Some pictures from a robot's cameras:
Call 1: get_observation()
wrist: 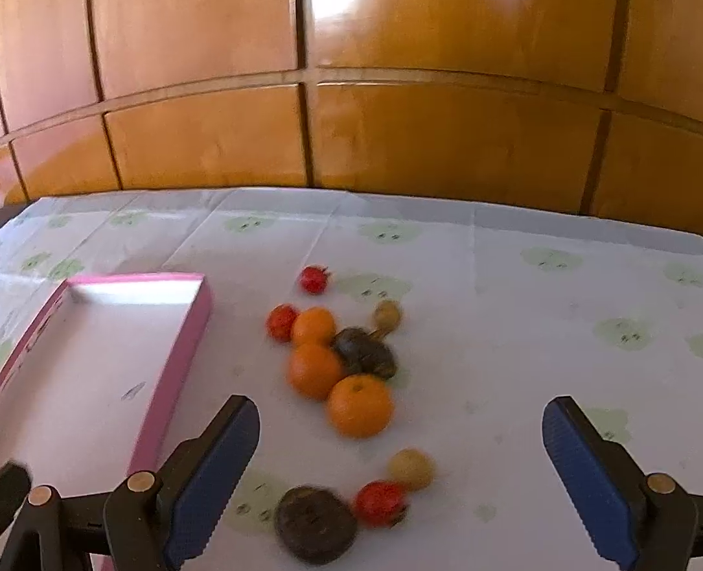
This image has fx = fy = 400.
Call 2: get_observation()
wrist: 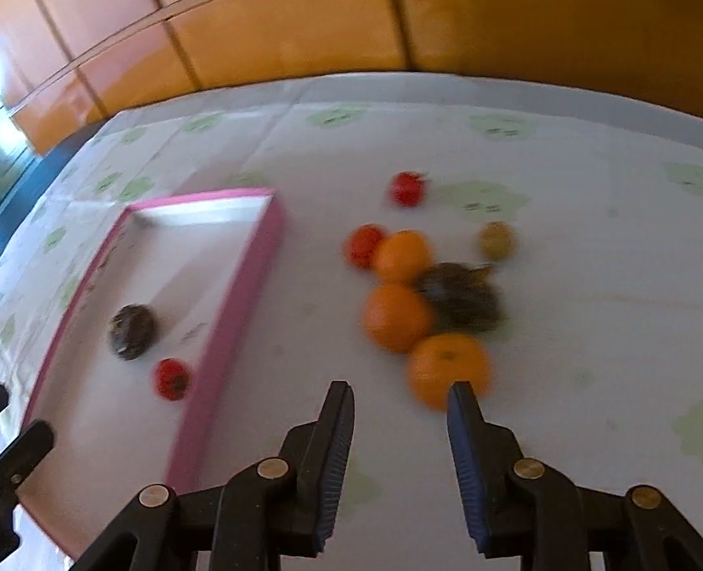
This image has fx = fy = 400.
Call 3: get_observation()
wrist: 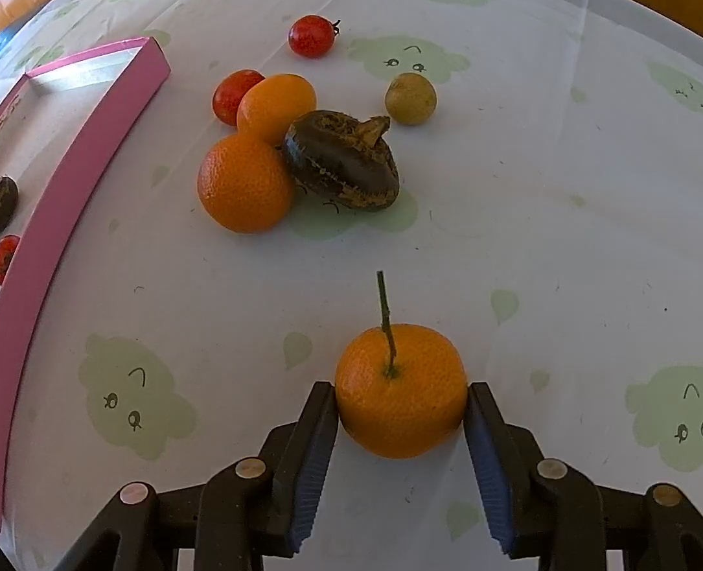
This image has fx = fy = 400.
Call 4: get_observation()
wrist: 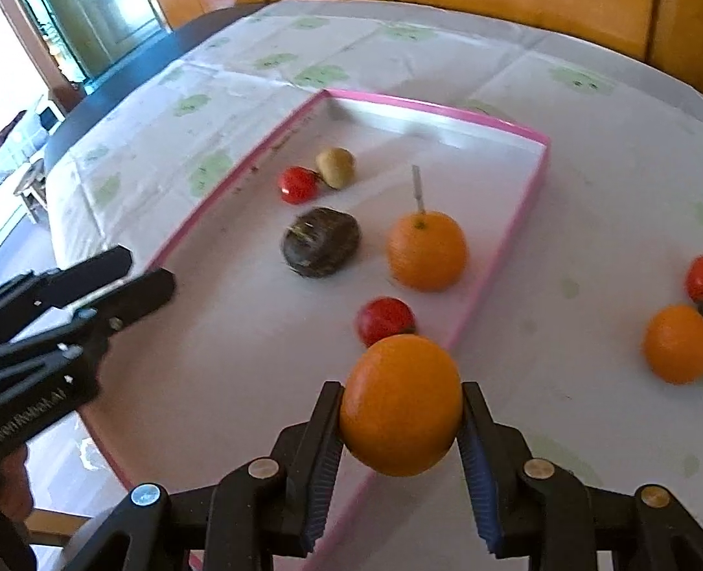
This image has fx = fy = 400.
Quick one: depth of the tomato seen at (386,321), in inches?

Roughly 7.2 in from the viewpoint.

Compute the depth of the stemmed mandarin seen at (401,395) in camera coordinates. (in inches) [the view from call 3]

It's roughly 4.0 in from the lens.

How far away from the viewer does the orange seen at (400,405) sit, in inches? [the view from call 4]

Estimated at 3.8 in.

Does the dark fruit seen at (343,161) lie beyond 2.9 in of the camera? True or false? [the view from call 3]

true

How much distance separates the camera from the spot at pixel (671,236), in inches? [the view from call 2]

It's 8.3 in away.

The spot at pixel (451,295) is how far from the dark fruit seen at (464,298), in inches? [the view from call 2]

About 0.3 in.

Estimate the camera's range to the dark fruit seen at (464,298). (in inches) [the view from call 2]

About 7.8 in.

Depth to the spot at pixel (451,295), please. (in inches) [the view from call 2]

Looks like 7.8 in.

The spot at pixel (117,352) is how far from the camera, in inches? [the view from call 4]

The depth is 9.4 in.

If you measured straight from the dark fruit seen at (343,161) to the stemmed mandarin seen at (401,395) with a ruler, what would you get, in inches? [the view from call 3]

About 3.1 in apart.

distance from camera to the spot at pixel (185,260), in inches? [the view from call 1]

The camera is 16.3 in from the spot at pixel (185,260).

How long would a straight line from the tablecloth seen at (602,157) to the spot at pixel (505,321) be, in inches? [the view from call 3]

Estimated: 4.0 in.

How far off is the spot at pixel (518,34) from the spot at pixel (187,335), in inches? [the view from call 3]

Straight line: 9.6 in.

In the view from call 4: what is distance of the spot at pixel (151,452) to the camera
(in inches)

Close to 7.9 in.

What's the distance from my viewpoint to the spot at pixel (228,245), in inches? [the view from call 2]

Approximately 12.2 in.

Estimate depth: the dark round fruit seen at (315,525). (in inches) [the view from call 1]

Roughly 7.0 in.

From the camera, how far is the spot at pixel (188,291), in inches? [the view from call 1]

Looks like 13.6 in.

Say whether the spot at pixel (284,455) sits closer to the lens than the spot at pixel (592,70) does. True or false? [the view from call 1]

true

